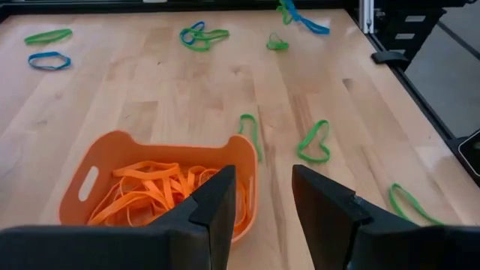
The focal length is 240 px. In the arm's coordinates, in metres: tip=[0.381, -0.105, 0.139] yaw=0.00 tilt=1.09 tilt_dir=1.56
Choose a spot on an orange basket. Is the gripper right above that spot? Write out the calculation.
Orange basket: at (115, 152)
Spot straight below the gripper: (249, 267)
Offset right in the picture: about -0.134 m
Offset up in the picture: about 0.092 m
Picture right, in the arm's axes = (cos(yaw), sin(yaw)) = (cos(0.00), sin(0.00)) = (1.000, 0.000)
Picture up, in the arm's axes = (-sin(yaw), cos(yaw)) = (0.000, 1.000)
Move = offset right * picture right + offset up * picture up = -0.134 * (1.000, 0.000) + 0.092 * (0.000, 1.000) = (-0.134, 0.092) m
Goal = tip + move = (0.381, -0.105) + (-0.134, 0.092) = (0.247, -0.013) m
Length of the move = sqrt((-0.134)^2 + 0.092^2) = 0.163 m
Lined up (within 0.02 m)? 0.163 >= 0.02, so no
